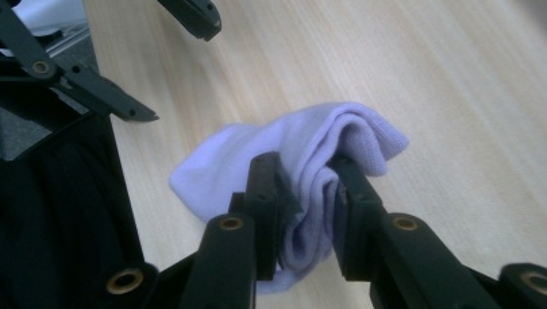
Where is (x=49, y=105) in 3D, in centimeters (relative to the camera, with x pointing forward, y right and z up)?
(38.8, -30.0, 6.5)

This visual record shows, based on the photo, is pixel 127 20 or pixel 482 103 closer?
pixel 482 103

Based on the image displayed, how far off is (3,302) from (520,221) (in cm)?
33.8

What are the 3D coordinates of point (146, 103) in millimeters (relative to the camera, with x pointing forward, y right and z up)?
(190, -83, 33)

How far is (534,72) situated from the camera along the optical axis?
148 millimetres

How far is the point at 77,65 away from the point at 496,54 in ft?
0.668

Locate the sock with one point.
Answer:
(223,172)

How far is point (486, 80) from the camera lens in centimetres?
15.2

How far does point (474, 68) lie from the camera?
15.4cm

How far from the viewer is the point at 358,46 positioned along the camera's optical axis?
0.171m

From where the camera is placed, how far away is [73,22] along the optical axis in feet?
2.874

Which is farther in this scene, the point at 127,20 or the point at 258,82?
the point at 127,20

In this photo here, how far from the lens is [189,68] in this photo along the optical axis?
190 mm

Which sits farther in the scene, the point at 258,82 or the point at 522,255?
the point at 258,82

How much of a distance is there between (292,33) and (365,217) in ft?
0.474

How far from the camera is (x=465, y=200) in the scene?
14.0cm

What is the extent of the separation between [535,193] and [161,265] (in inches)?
7.48

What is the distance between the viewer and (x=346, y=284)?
0.463ft
